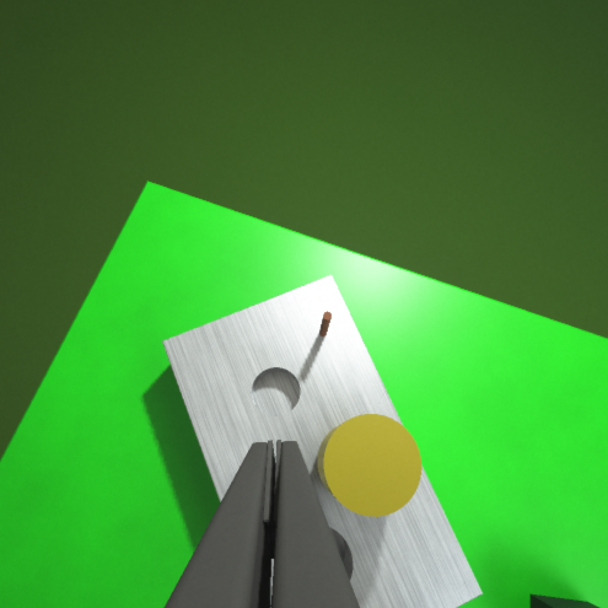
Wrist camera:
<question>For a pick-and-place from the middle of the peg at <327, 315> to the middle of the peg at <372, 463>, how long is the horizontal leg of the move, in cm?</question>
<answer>7.1</answer>
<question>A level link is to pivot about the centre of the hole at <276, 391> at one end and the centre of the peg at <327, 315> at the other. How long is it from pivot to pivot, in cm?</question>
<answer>4.1</answer>
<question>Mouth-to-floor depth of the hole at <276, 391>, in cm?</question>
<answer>1.3</answer>
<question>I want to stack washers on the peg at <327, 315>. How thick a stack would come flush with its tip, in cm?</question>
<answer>3.3</answer>
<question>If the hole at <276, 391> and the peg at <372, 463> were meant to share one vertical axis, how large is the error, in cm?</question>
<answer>5.6</answer>
